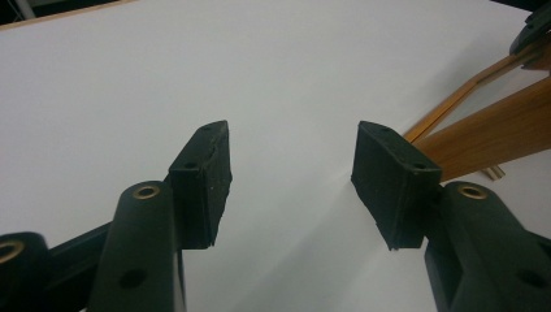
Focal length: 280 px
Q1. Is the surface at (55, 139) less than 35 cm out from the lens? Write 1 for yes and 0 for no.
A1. 1

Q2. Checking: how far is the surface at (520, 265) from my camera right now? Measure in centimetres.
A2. 5.2 cm, roughly.

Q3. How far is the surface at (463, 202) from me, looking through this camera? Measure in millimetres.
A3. About 69 mm from the camera.

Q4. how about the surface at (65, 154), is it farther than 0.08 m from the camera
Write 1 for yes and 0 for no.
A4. 1

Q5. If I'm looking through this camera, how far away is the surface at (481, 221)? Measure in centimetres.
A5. Roughly 6.3 cm.

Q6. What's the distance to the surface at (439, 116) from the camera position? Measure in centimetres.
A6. The camera is 23.9 cm from the surface at (439, 116).

